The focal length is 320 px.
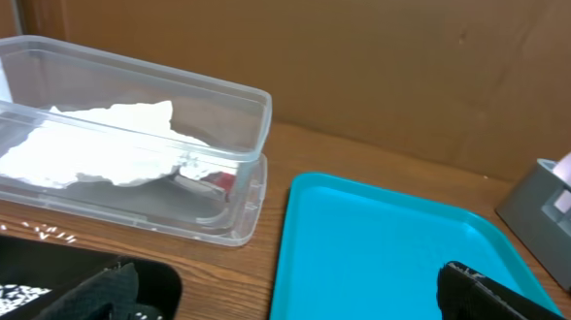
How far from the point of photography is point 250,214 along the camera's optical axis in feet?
1.147

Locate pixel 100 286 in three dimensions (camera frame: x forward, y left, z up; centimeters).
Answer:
(7.7, 4.6, -3.1)

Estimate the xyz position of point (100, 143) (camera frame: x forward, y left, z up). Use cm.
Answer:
(27.3, 16.0, 1.5)

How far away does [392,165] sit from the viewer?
1.879 feet

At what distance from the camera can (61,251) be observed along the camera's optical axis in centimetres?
22.4

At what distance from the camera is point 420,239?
40.0cm

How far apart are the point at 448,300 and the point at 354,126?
54.3 cm

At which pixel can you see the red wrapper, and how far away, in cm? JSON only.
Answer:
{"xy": [220, 184], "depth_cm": 29.5}

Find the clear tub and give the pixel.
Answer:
[245, 118]

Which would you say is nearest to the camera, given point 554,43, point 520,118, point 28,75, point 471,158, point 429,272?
point 429,272

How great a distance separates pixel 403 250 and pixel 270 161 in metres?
0.223

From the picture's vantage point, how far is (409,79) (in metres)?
0.556

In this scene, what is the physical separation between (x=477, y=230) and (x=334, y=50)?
0.362 m

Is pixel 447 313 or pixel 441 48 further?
pixel 441 48

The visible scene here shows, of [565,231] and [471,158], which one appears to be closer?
[565,231]

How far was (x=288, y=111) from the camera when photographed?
616 millimetres

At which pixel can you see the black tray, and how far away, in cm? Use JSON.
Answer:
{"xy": [36, 269], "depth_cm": 23.1}

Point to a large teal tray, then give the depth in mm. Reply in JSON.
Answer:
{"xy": [386, 249], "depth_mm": 367}

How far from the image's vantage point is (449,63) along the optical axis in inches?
21.08

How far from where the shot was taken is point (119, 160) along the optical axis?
284 millimetres

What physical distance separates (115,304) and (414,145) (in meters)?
0.619

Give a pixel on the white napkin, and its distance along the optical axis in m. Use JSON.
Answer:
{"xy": [93, 153], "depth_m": 0.283}
